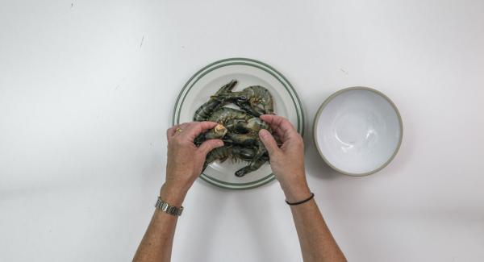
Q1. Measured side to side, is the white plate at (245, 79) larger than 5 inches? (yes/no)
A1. yes

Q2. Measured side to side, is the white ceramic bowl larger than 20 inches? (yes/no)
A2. no

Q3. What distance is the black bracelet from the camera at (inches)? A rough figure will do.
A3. 23 inches

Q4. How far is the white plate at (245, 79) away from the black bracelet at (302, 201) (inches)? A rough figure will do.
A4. 11 inches

